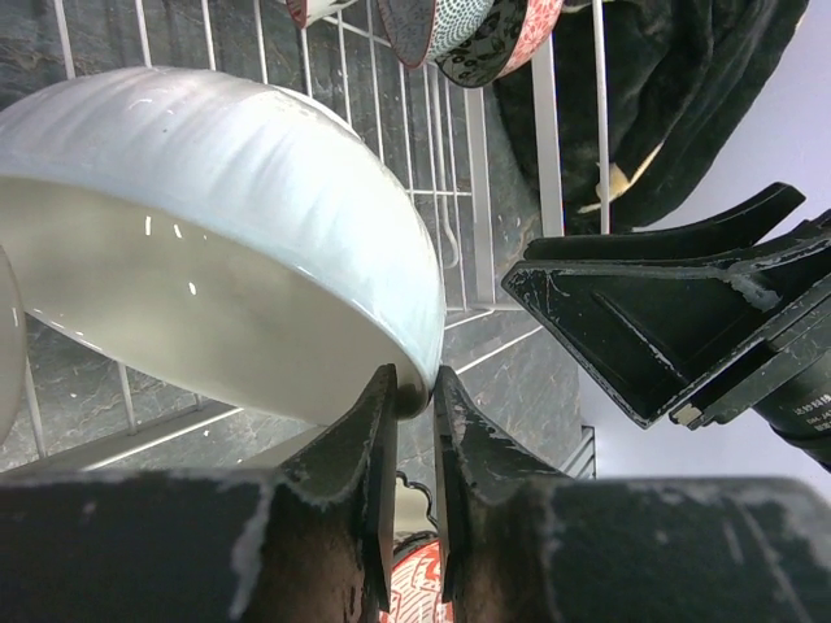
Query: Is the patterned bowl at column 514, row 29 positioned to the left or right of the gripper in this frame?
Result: Right
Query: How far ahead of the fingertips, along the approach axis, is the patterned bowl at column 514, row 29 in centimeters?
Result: 19.7 cm
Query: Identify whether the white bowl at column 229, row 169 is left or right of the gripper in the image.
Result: Left
